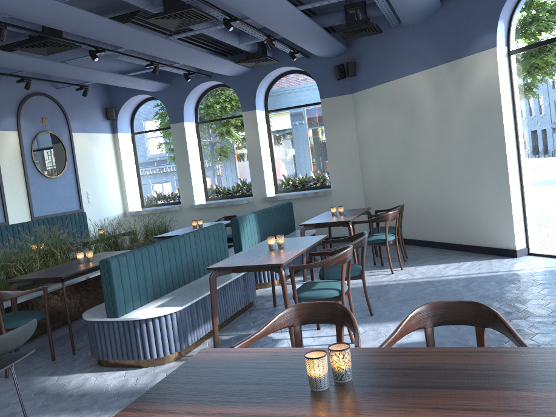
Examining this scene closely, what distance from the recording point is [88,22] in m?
6.02

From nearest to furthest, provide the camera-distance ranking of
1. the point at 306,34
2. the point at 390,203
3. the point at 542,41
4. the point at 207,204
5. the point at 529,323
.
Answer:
the point at 529,323 → the point at 542,41 → the point at 306,34 → the point at 390,203 → the point at 207,204

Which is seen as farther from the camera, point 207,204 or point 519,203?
point 207,204

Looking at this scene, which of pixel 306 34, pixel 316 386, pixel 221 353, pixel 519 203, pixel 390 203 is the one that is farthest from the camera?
pixel 390 203

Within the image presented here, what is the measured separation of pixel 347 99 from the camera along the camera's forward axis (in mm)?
9730

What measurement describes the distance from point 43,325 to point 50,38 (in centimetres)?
348

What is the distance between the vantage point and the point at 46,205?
955 cm

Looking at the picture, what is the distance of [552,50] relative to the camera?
6.23m

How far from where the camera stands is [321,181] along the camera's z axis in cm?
1058

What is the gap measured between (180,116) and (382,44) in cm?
438

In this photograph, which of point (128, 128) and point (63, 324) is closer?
point (63, 324)

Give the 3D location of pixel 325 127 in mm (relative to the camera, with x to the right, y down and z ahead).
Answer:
(886, -1498, 9918)

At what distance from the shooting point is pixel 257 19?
677 centimetres

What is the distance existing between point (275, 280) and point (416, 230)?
9.36 feet

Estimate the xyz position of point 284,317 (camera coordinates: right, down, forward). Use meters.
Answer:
(0.04, 0.58, 2.84)

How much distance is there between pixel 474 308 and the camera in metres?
2.51

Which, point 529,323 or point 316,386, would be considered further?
point 529,323

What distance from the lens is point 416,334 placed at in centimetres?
450

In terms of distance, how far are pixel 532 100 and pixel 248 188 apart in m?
5.96

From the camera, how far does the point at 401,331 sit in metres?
2.46

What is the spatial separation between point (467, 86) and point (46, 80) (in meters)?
6.73

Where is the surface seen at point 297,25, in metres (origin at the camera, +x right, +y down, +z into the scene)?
(0.26, -2.47, 7.21)

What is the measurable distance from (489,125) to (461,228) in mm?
1556
